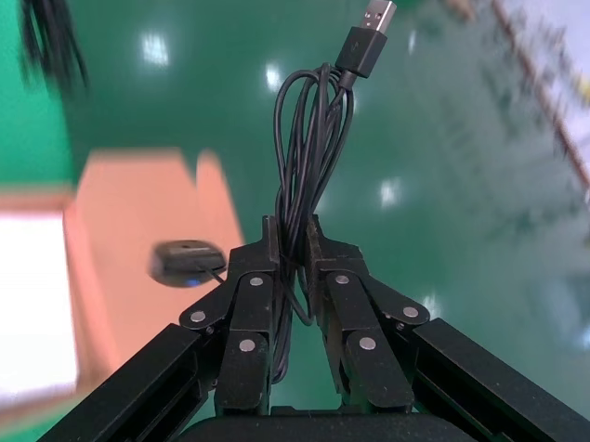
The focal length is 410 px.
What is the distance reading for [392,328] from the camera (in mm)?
101

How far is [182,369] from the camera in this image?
0.285 feet

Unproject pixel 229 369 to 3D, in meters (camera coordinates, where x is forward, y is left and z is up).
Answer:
(0.081, 0.013, -0.030)

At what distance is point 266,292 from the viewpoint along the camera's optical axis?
0.357 ft

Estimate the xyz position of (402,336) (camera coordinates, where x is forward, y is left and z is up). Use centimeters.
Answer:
(9.9, -2.6, -2.8)

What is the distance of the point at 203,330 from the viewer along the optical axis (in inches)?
3.72

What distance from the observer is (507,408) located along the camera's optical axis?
76mm

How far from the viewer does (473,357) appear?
0.09m

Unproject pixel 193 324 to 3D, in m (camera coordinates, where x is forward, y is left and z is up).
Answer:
(0.096, 0.024, -0.025)

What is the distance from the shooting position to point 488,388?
0.259 ft

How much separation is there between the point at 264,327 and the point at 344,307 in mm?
21

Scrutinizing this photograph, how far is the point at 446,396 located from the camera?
9.1cm

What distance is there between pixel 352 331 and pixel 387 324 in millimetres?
13

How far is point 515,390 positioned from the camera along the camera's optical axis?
0.08 metres
